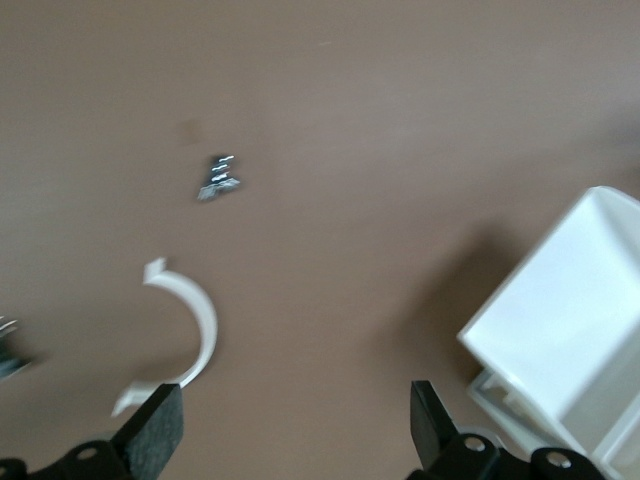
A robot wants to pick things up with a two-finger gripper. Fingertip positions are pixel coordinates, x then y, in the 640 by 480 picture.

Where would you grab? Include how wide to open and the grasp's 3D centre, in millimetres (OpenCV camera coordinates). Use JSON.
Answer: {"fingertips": [[189, 318], [214, 309]], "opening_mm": 34, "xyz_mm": [-161, 92, 514]}

